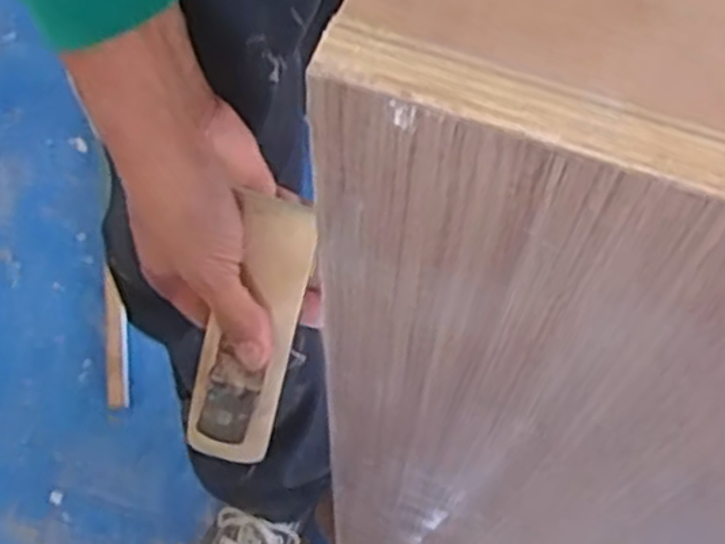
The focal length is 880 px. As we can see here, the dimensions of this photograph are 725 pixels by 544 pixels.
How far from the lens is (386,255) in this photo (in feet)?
0.915

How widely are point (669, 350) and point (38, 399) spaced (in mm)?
952

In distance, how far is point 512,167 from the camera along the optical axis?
218 millimetres

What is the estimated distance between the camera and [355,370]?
372mm

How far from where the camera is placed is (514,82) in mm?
215

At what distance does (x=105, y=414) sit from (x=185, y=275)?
2.170 ft

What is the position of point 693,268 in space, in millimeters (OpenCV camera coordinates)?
(85, -1, 225)

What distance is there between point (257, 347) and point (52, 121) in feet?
3.072

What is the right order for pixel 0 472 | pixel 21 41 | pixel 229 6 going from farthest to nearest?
pixel 21 41 → pixel 0 472 → pixel 229 6

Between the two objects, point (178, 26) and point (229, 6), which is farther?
point (229, 6)

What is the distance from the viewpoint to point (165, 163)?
1.382 feet

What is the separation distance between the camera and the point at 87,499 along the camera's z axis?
100.8cm

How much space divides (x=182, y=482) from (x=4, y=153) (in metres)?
0.585

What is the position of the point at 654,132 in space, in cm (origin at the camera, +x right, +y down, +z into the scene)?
(6.9, -3.3, 20.8)

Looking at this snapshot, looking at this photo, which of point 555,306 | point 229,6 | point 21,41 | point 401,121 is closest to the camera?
point 401,121

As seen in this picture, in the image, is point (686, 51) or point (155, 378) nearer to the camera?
point (686, 51)

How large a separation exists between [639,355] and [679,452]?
0.063 metres

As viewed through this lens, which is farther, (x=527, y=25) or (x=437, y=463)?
(x=437, y=463)

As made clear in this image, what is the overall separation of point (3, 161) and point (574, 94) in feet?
3.990

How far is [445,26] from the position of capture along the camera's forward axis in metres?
0.223

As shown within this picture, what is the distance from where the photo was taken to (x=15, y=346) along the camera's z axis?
43.52 inches

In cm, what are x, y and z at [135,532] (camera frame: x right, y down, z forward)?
(-25.2, 28.9, 98.6)

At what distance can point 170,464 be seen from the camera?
102.3cm
